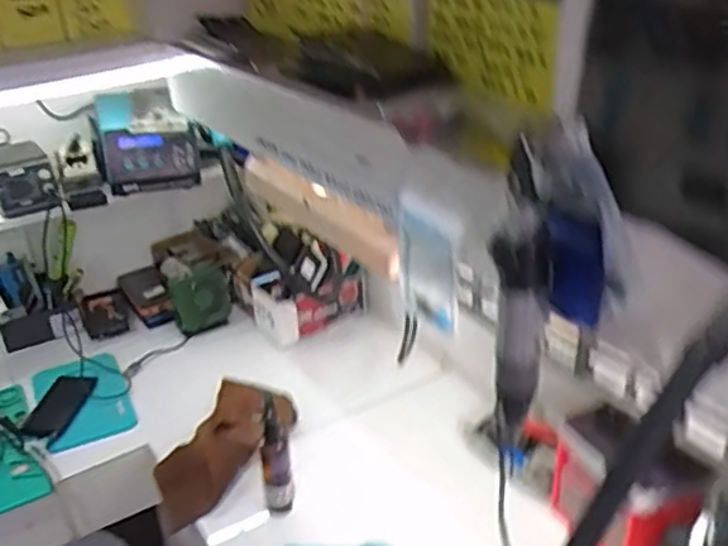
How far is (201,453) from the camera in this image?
1.012 meters

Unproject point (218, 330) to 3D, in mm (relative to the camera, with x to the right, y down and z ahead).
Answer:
(-262, 103, 1328)

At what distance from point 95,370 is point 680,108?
101.2cm

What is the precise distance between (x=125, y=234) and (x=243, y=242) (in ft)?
0.825

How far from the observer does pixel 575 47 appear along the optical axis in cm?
45.5

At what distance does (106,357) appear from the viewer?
3.924ft

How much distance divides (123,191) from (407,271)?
669mm

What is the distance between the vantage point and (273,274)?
1318 mm

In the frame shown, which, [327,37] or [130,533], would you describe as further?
[130,533]

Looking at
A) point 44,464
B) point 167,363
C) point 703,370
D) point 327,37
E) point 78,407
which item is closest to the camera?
point 703,370

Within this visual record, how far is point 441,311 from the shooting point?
0.650 meters

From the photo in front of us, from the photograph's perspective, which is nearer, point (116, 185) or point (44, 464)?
point (44, 464)

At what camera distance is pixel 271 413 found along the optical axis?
36.27 inches

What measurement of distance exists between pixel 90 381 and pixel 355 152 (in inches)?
27.34

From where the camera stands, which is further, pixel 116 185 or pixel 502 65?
pixel 116 185

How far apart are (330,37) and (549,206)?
1.541 ft

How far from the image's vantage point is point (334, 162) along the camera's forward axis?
0.745m

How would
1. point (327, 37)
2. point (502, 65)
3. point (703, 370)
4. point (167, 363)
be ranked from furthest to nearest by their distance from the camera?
point (167, 363) > point (327, 37) > point (502, 65) > point (703, 370)

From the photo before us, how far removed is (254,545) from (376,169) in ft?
3.453

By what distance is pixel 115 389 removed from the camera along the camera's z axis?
1154 mm

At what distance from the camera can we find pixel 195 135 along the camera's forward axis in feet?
3.839

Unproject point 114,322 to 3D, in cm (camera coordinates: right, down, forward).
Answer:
(-45.6, 9.1, 134.3)

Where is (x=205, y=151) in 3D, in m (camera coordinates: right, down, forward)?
(-0.259, -0.198, 1.212)
